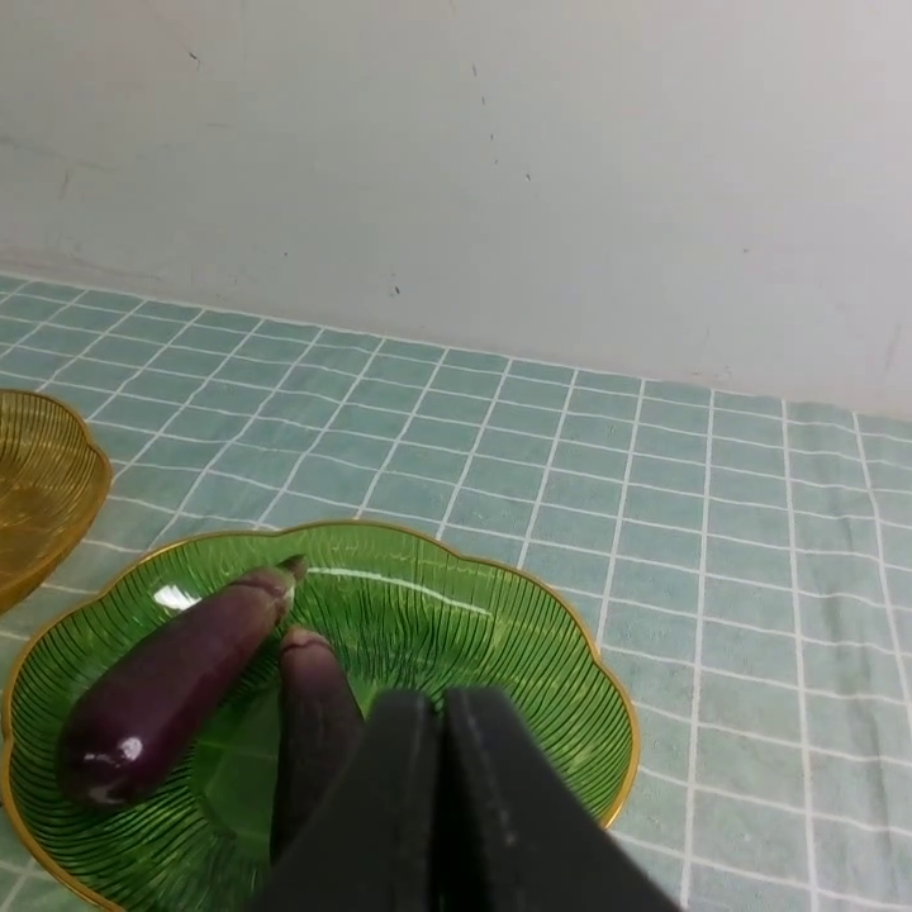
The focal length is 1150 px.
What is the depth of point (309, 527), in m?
0.563
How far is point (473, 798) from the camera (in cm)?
9.2
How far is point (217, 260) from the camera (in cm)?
86.5
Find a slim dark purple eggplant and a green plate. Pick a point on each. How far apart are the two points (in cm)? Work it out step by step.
Slim dark purple eggplant: at (133, 723), depth ≈ 43.6 cm
Green plate: at (437, 618), depth ≈ 53.8 cm
Offset in the image plane ≈ 12.1 cm
Depth offset = 53.8 − 43.6 = 10.2 cm
Distance = √(offset in the image plane² + depth offset²) = √(12.1² + 10.2²) = 15.8 cm
